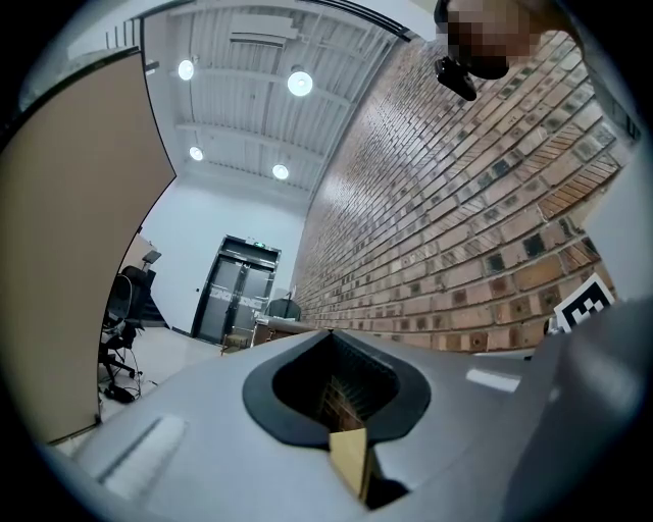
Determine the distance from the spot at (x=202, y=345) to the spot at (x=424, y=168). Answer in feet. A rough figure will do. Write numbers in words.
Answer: Seventeen feet.
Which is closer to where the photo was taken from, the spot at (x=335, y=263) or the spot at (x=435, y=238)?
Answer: The spot at (x=435, y=238).
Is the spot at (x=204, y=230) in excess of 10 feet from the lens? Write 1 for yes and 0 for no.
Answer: 1
